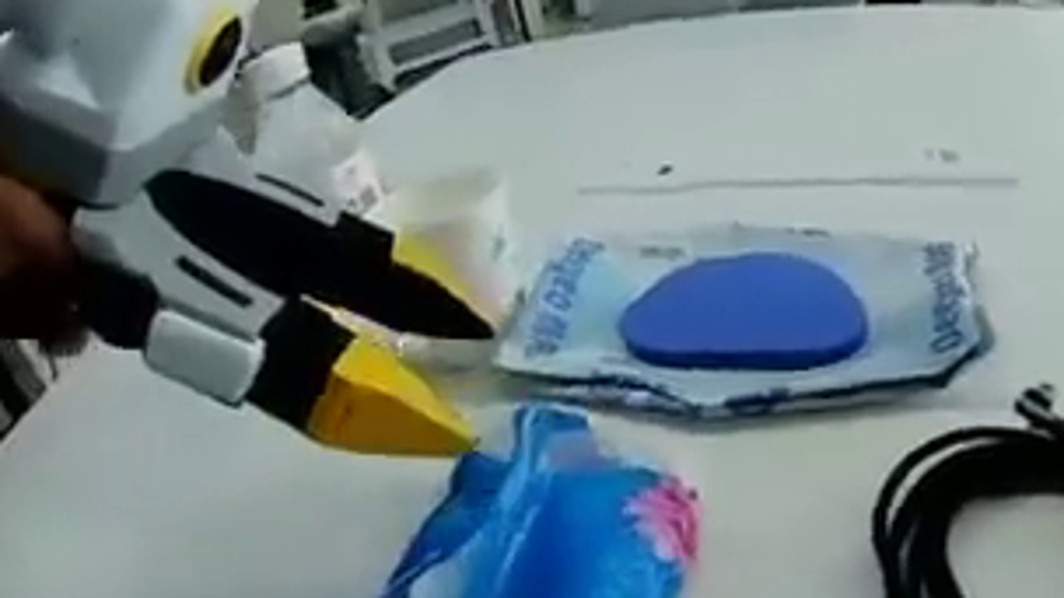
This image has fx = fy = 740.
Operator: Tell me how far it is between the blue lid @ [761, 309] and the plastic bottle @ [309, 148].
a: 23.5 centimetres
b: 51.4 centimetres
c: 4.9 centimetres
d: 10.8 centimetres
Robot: a
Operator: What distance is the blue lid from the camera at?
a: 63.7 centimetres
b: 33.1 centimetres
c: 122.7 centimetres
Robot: b
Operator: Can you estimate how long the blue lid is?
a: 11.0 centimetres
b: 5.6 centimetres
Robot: a
